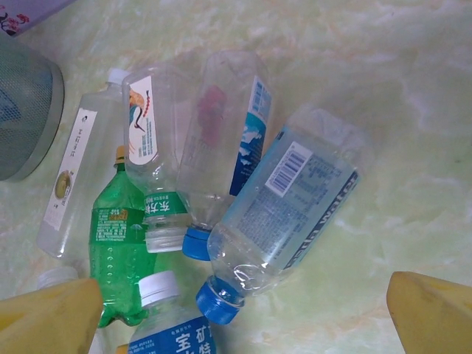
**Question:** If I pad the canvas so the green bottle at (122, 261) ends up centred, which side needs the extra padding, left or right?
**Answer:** left

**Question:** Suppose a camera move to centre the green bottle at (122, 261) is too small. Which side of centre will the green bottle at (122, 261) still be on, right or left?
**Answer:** left

